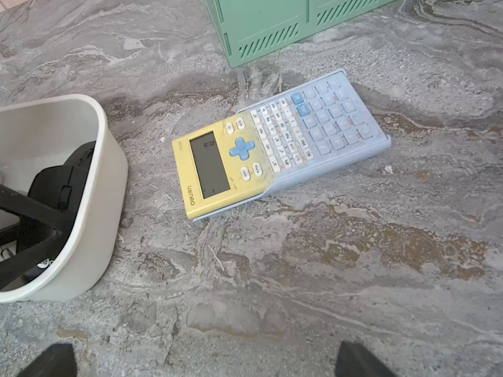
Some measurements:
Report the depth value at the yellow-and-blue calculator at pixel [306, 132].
about 25.3 centimeters
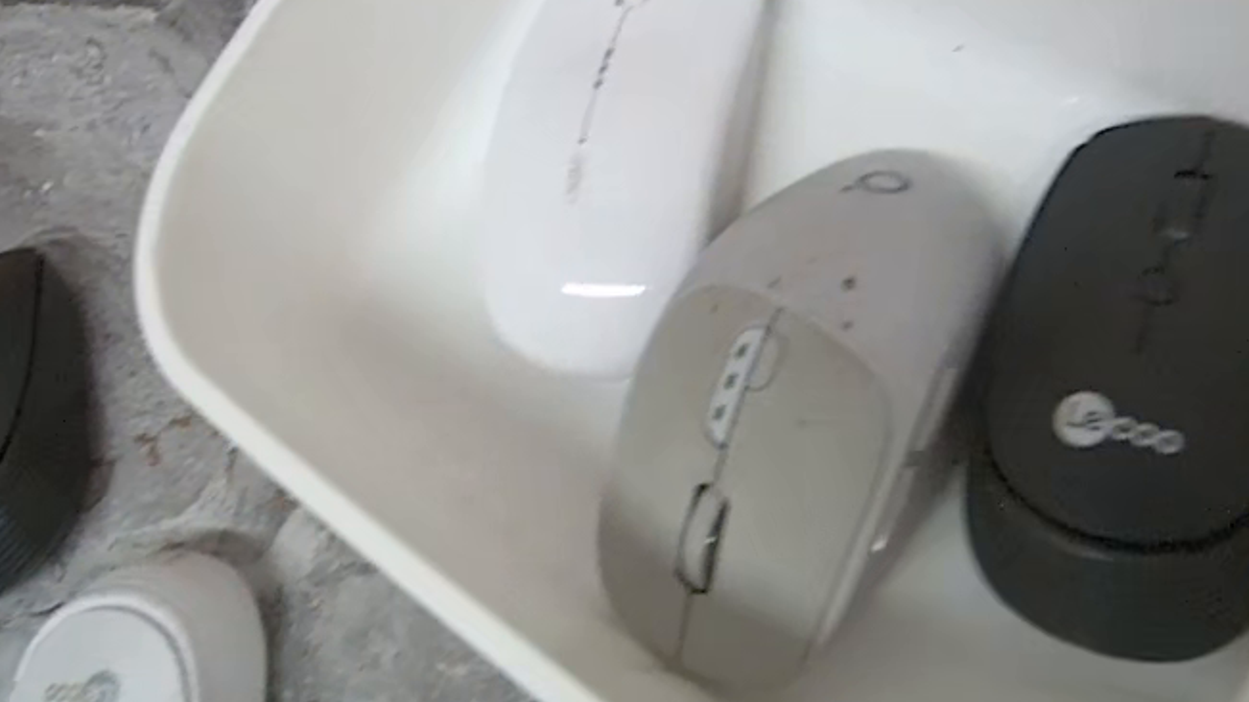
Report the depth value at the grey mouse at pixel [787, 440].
about 24.2 centimeters
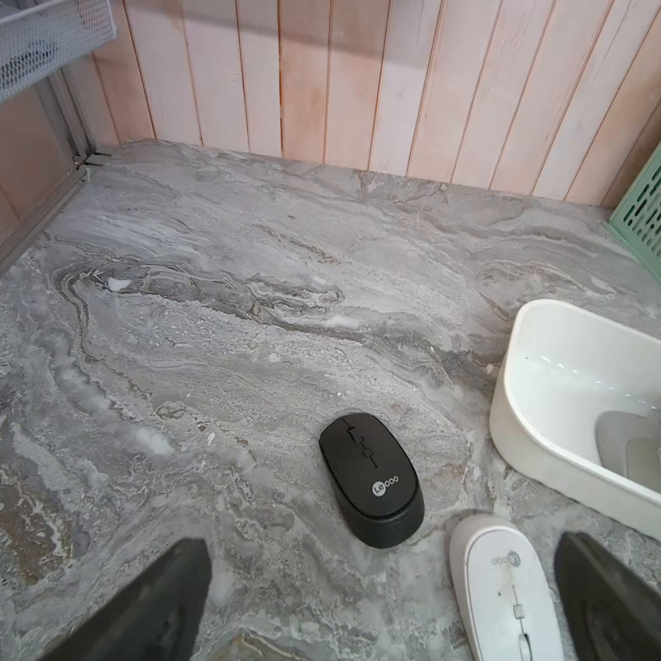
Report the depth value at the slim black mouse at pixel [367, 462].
about 26.2 centimeters
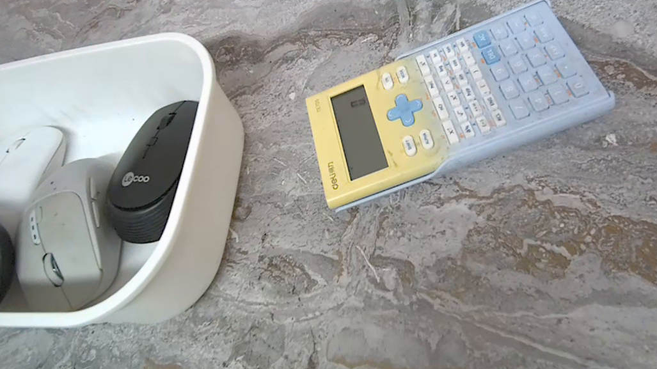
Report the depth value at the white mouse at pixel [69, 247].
about 25.8 centimeters
